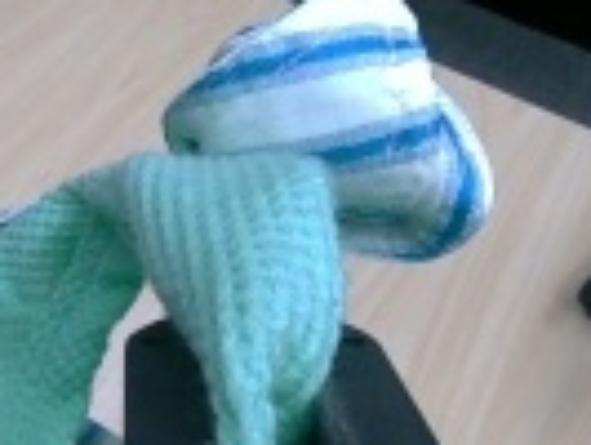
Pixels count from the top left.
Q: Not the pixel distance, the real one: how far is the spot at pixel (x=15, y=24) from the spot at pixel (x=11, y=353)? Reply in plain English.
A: The direct distance between the spot at pixel (x=15, y=24) and the spot at pixel (x=11, y=353) works out to 44.5 cm.
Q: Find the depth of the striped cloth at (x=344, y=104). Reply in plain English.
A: The striped cloth at (x=344, y=104) lies at roughly 11.8 cm from the camera.
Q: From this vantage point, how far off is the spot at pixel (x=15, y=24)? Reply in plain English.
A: The range from the camera to the spot at pixel (x=15, y=24) is 54.6 cm.
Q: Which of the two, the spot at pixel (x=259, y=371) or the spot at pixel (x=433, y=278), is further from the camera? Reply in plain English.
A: In terms of distance to the camera, between the spot at pixel (x=259, y=371) and the spot at pixel (x=433, y=278) the larger belongs to the spot at pixel (x=433, y=278).
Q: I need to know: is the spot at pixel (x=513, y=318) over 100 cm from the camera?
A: No.
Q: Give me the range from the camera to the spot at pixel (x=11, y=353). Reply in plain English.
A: The depth of the spot at pixel (x=11, y=353) is 13.8 cm.
